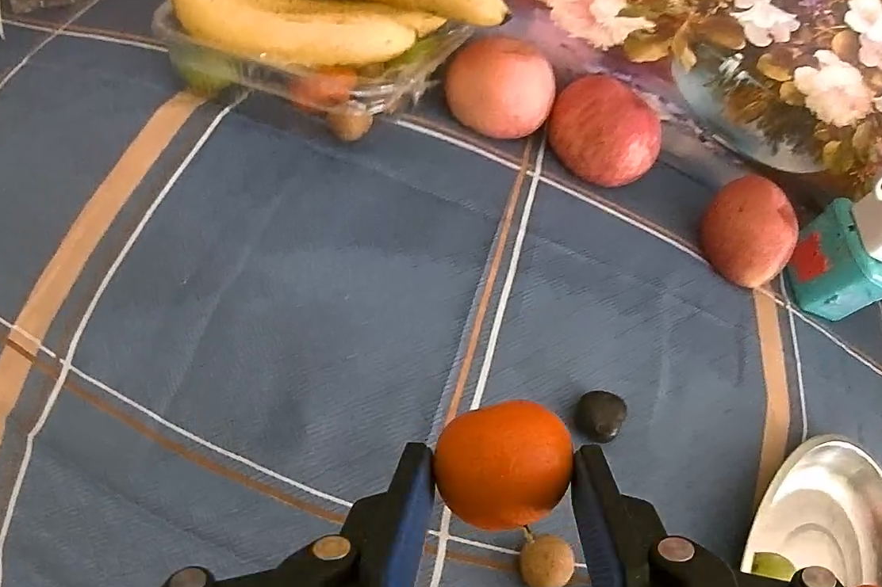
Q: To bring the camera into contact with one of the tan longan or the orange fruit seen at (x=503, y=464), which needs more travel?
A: The tan longan.
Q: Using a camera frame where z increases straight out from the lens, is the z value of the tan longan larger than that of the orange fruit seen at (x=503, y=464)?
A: Yes.
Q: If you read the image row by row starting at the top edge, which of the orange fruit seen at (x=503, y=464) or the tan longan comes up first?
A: The orange fruit.
